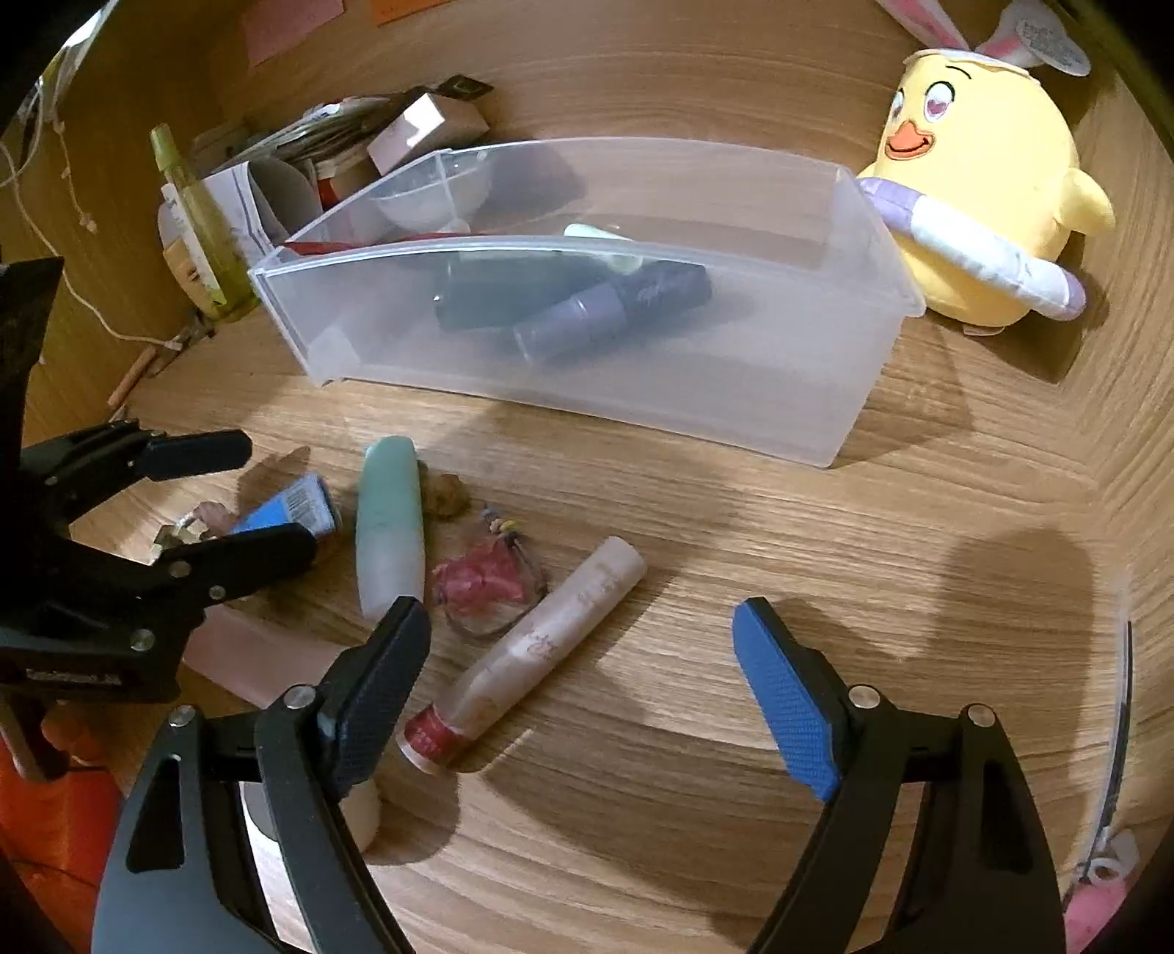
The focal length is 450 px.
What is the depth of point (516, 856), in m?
0.087
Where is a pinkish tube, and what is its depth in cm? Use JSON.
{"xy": [535, 646], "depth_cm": 11.0}
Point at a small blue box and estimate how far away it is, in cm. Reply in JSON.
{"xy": [293, 505], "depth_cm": 14.0}
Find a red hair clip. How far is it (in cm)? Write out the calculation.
Location: (483, 579)
Opposite edges: (446, 621), (524, 547)
Span in the image = sqrt((524 - 446)^2 + (621 - 547)^2) = 108 px
Actual span: about 3.4 cm
Distance from the camera = focal length * actual span / span in the image = 450 * 3.4 / 108 = 14.2 cm
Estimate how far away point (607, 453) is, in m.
0.161
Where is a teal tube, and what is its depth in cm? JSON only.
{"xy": [388, 529], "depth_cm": 13.7}
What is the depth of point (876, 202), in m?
0.151
